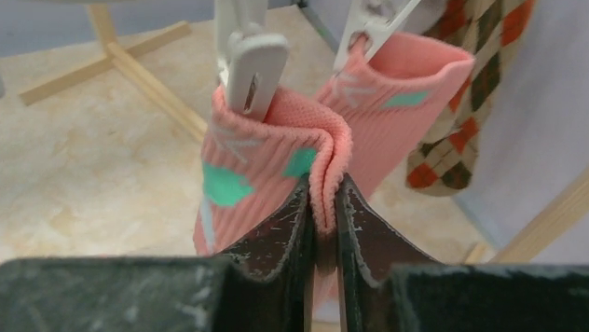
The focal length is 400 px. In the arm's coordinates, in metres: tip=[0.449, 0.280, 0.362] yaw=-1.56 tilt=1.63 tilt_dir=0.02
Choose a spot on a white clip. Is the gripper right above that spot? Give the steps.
White clip: pixel (369, 23)
Spot straight below the gripper: (327, 182)
Error right in the picture ≈ 0.007 m
Error up in the picture ≈ 0.043 m
Picture right, in the arm's axes = (cos(yaw), sin(yaw)) = (cos(-1.56), sin(-1.56)) = (0.011, -1.000)
Picture up, in the arm's axes = (-sin(yaw), cos(yaw)) = (1.000, 0.011)
Move = error right × picture right + error up × picture up = 0.007 × (0.011, -1.000) + 0.043 × (1.000, 0.011) = (0.043, -0.007) m
Target = tip + move = (0.449, 0.280) + (0.043, -0.007) = (0.492, 0.273) m
Distance to move = √(0.043² + (-0.007)²) = 0.044 m
Lined up (within 0.02 m)? 0.044 ≥ 0.02, so no
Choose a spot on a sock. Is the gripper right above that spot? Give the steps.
Sock: pixel (260, 156)
Spot straight below the gripper: (327, 182)
Error right in the picture ≈ -0.025 m
Error up in the picture ≈ -0.002 m
Picture right, in the arm's axes = (cos(yaw), sin(yaw)) = (cos(-1.56), sin(-1.56)) = (0.011, -1.000)
Picture up, in the arm's axes = (-sin(yaw), cos(yaw)) = (1.000, 0.011)
Move = error right × picture right + error up × picture up = -0.025 × (0.011, -1.000) + (-0.002) × (1.000, 0.011) = (-0.002, 0.025) m
Target = tip + move = (0.449, 0.280) + (-0.002, 0.025) = (0.447, 0.305) m
Distance to move = √((-0.002)² + 0.025²) = 0.025 m
Lined up (within 0.02 m)? 0.025 ≥ 0.02, so no
